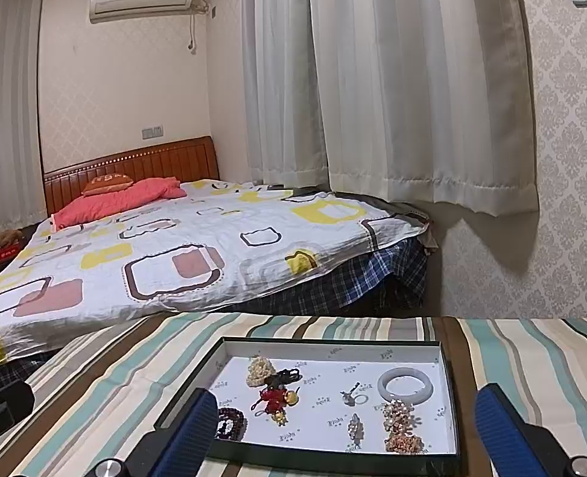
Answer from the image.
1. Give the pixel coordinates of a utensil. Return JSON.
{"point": null}
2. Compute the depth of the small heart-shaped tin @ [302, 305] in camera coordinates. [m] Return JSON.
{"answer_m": null}
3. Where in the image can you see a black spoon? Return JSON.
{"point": null}
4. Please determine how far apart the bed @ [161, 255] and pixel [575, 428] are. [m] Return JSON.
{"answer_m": 0.995}
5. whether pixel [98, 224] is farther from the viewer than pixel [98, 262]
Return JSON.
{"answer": true}
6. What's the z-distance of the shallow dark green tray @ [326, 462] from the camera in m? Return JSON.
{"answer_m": 0.305}
